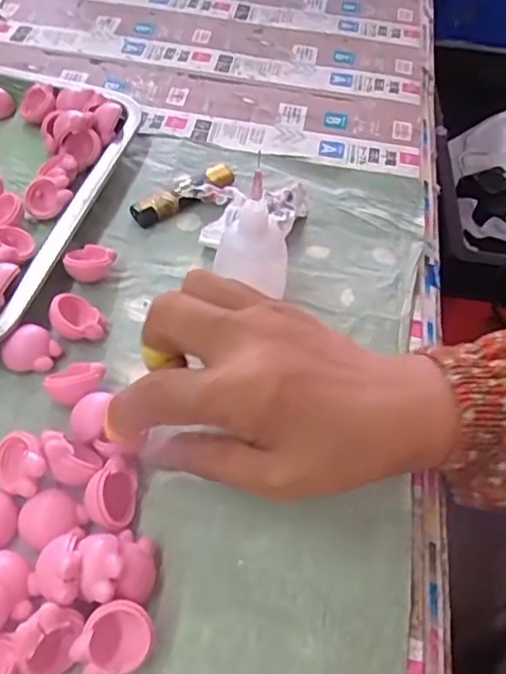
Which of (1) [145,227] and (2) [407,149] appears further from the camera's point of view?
(2) [407,149]

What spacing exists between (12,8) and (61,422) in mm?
438

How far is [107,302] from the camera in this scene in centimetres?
39.4

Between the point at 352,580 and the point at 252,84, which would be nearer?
the point at 352,580

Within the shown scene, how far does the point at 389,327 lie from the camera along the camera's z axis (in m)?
0.398

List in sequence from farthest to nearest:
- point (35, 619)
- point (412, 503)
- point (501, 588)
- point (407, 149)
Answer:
point (407, 149)
point (501, 588)
point (412, 503)
point (35, 619)

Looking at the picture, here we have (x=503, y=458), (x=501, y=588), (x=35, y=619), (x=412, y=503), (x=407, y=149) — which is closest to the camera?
(x=35, y=619)

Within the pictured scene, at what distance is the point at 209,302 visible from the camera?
0.972 feet

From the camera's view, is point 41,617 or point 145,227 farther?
point 145,227

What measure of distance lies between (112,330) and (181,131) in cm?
19.6

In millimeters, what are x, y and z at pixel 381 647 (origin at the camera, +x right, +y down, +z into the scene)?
(57, 139, 296)

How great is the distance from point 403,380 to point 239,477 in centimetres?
8.9

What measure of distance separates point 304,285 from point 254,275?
0.189 ft

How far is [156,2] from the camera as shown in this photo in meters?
0.597

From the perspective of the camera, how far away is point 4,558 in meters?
0.293

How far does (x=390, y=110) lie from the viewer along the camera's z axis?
52.1 cm

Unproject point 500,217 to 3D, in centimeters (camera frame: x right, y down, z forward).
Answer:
(30.8, -15.0, 78.6)

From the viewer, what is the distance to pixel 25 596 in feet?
0.946

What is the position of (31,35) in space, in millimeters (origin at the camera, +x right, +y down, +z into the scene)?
(-202, -275, 550)

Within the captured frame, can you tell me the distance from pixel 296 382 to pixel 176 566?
110 millimetres

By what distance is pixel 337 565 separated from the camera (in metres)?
0.315

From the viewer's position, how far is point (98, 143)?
44.9cm

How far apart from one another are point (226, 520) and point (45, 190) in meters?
0.247
